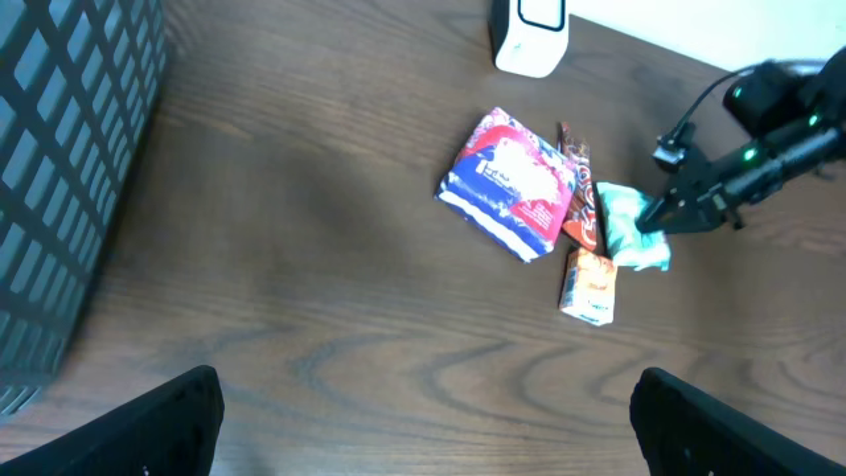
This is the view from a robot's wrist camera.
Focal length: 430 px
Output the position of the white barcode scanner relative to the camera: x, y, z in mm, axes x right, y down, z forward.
(129, -266, 524)
